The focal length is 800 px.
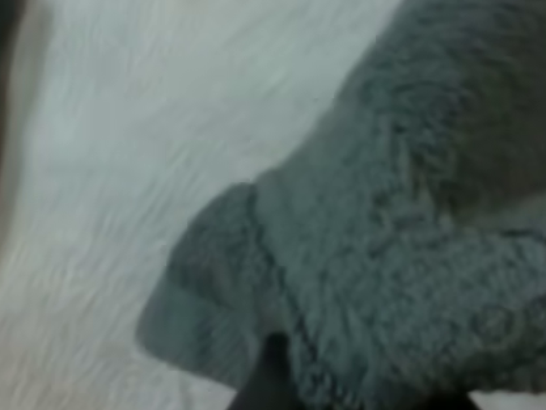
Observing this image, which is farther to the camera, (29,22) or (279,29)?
(29,22)

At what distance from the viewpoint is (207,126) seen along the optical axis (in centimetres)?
35.0

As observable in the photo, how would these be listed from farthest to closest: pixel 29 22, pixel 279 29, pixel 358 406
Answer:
1. pixel 29 22
2. pixel 279 29
3. pixel 358 406

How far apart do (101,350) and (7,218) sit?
0.089 m

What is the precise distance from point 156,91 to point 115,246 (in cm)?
7.4

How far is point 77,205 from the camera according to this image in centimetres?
38.2

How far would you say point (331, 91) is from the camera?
321mm

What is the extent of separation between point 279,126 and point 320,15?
48mm

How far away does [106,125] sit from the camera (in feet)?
1.241

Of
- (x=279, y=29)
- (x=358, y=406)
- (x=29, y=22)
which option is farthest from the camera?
(x=29, y=22)

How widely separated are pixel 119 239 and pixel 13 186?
0.073 metres

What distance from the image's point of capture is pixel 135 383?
355 millimetres

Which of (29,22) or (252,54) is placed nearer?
(252,54)

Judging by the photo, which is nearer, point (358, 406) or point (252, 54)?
point (358, 406)

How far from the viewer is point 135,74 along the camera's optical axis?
1.224 ft

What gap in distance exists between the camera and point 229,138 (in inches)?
13.53

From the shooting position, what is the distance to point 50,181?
39.2cm

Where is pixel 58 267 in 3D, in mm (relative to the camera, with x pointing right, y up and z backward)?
(-102, -30, -384)

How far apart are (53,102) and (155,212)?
3.34 inches

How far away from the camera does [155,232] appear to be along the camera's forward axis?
14.10 inches

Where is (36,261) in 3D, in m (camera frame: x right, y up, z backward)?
(-0.114, -0.027, -0.392)

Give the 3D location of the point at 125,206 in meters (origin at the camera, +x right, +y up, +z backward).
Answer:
(-0.068, -0.001, -0.368)

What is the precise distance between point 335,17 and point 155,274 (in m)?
0.136
